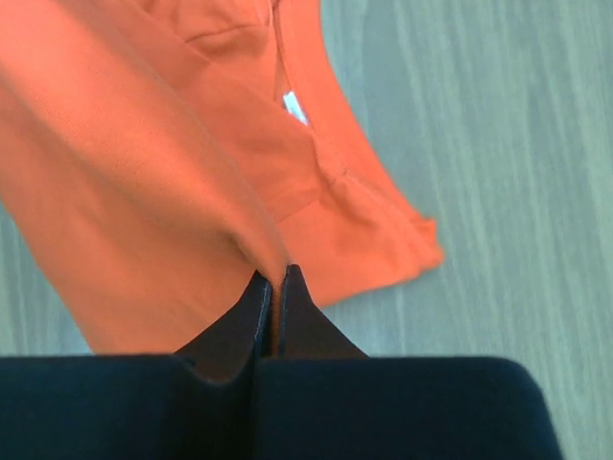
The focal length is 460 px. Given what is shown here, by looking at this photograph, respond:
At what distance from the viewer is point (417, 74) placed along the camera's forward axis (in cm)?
29.2

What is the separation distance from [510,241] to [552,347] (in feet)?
0.24

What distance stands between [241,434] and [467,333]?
0.27 metres

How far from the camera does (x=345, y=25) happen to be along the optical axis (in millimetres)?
288

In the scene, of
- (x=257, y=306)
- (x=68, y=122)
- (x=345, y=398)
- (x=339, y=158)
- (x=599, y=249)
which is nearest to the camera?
(x=345, y=398)

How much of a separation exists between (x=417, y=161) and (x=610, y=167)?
133mm

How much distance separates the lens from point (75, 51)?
0.452ft

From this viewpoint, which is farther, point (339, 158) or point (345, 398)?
point (339, 158)

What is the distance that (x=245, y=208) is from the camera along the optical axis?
147mm

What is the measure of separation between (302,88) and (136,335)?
0.17 meters

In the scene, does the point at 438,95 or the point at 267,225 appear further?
the point at 438,95

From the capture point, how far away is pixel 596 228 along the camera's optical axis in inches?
11.95

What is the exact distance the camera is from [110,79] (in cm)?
14.0

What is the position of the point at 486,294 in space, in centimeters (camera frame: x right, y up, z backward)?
(11.4, -4.1, -29.4)

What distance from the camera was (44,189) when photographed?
0.22 metres

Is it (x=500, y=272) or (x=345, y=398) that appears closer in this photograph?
(x=345, y=398)

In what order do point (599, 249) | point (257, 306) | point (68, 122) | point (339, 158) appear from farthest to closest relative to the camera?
point (599, 249) → point (339, 158) → point (68, 122) → point (257, 306)

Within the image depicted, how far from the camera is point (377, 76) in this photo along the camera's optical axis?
289mm

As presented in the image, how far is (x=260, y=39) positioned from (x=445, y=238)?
0.554ft

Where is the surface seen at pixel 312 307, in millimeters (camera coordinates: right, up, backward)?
(1, -18, -107)

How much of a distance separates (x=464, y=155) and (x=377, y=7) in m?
0.11

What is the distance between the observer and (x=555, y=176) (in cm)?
30.1

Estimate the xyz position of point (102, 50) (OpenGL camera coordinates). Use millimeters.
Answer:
(-65, 57, -143)
